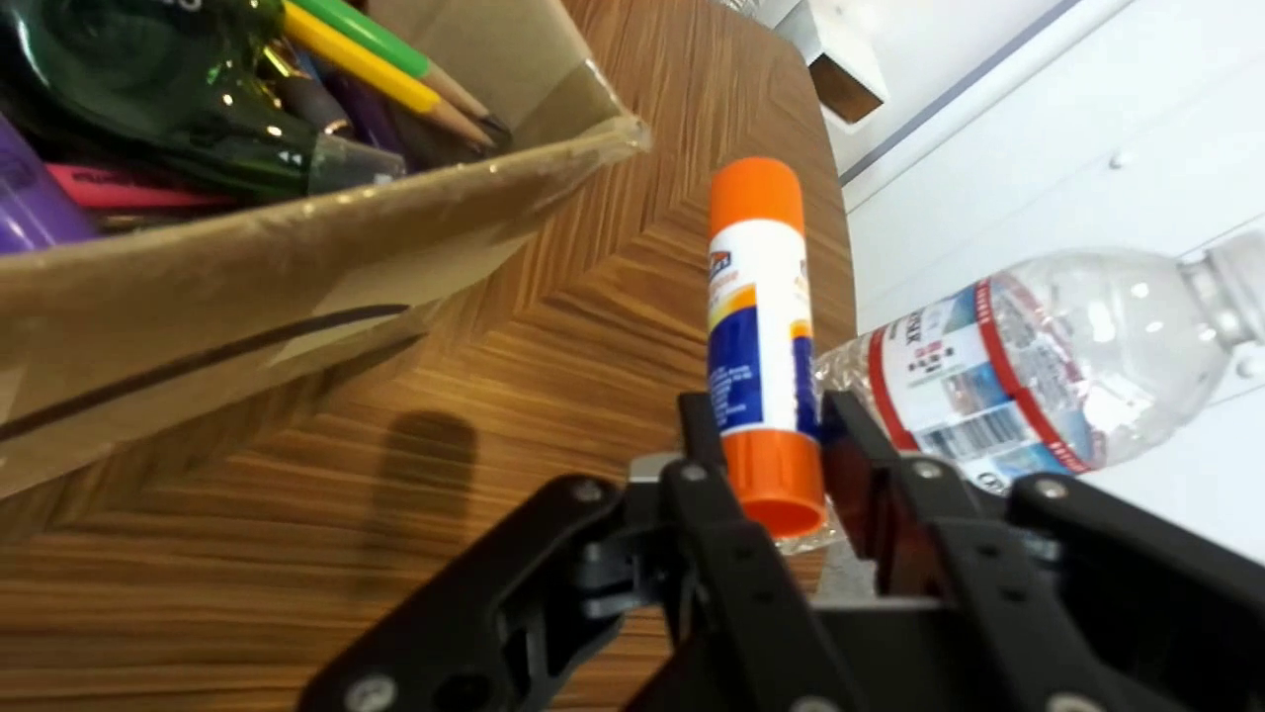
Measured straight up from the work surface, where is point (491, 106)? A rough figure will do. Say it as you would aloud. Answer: seven centimetres
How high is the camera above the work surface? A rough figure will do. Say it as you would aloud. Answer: nineteen centimetres
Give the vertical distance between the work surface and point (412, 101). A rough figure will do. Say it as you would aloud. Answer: seven centimetres
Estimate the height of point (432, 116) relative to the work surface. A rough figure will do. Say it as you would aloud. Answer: seven centimetres
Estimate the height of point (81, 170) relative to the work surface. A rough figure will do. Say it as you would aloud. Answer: five centimetres
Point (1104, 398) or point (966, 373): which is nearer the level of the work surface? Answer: point (966, 373)
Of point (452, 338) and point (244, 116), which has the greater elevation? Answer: point (244, 116)
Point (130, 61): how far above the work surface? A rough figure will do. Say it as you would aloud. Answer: seven centimetres
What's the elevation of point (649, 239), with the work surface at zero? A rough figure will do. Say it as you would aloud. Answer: zero centimetres
